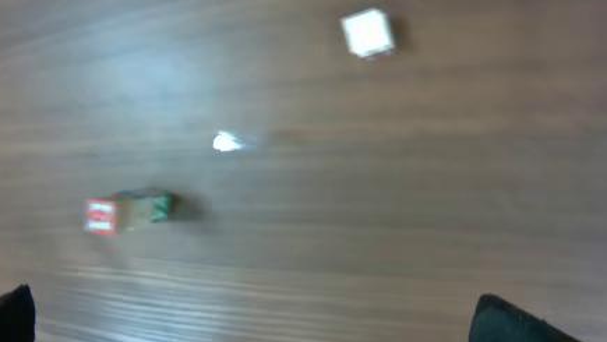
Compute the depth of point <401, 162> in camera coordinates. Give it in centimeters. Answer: 41.3
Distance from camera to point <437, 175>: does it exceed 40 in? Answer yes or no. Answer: no
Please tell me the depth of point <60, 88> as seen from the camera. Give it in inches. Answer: 19.4
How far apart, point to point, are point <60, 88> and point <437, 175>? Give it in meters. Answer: 0.417
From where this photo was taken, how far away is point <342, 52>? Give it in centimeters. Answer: 41.5
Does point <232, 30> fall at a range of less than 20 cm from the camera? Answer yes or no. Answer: no
